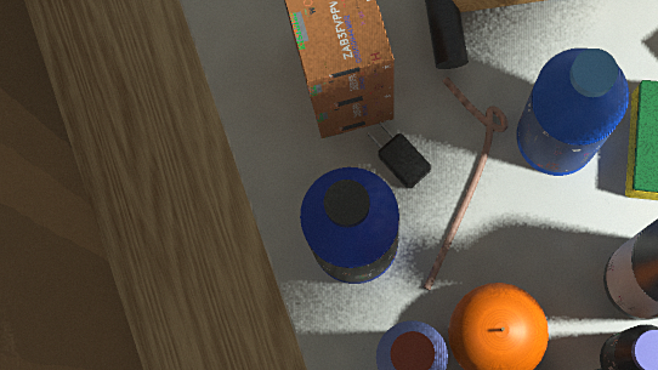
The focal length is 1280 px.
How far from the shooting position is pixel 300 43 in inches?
33.85

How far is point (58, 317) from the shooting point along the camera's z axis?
1.529 m

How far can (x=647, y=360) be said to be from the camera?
873 millimetres

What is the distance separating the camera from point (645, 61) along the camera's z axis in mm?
1028

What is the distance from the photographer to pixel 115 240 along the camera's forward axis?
1990 millimetres

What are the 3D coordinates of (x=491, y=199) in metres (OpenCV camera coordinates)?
(0.129, 0.012, 1.014)

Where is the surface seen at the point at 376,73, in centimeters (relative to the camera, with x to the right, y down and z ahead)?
(3.3, -7.7, 87.9)

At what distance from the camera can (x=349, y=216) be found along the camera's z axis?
2.720 ft

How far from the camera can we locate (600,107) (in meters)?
0.854

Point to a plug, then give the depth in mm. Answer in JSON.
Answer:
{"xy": [402, 159], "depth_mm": 1007}

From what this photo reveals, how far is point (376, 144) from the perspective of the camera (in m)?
1.021
